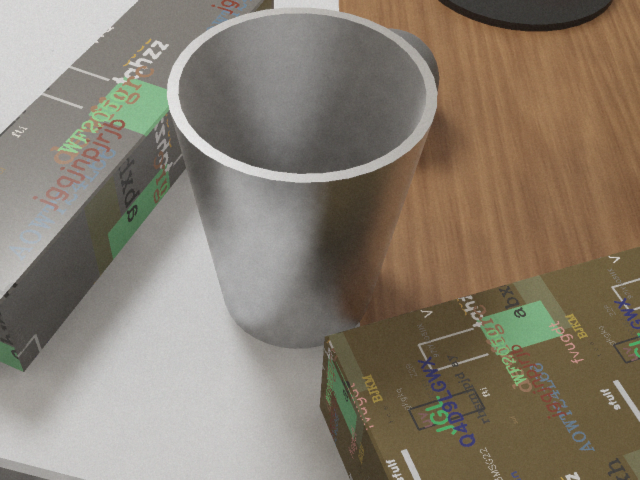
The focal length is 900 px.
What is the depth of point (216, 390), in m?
0.285
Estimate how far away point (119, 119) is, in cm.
31.2
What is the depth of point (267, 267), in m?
0.256
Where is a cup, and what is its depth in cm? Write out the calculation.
Position in the image: (300, 122)
Endpoints: (277, 8), (364, 313)
Size in the image = √((364 - 277)² + (313 - 8)²) = 317 px
Actual size ≈ 10.2 cm
Distance = focal length · actual size / size in the image = 900 · 10.2 / 317 = 29.0 cm
